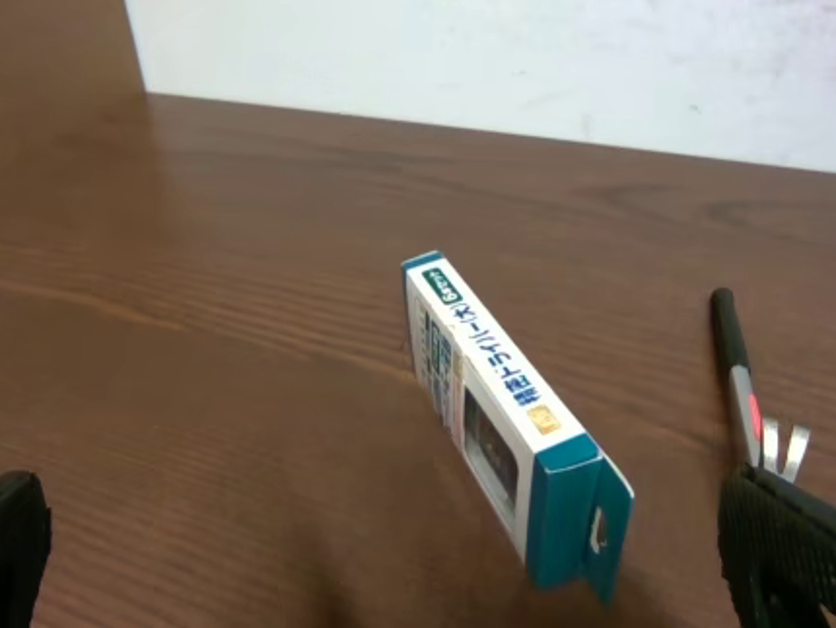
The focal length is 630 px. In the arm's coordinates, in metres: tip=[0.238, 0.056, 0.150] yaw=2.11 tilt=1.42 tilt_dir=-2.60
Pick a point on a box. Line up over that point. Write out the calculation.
Box: at (555, 485)
Spot straight below the gripper: below the picture
Error right in the picture ≈ 0.049 m
Error up in the picture ≈ 0.073 m
Picture right, in the arm's axes = (cos(yaw), sin(yaw)) = (cos(2.11), sin(2.11)) = (-0.513, 0.858)
Picture up, in the arm's axes = (-sin(yaw), cos(yaw)) = (-0.858, -0.513)
Move = error right × picture right + error up × picture up = 0.049 × (-0.513, 0.858) + 0.073 × (-0.858, -0.513) = (-0.088, 0.005) m
Target = tip + move = (0.238, 0.056) + (-0.088, 0.005) = (0.150, 0.061) m
Distance to move = √((-0.088)² + 0.005²) = 0.088 m
Lined up before moving (within 0.02 m)? 0.088 ≥ 0.02, so no
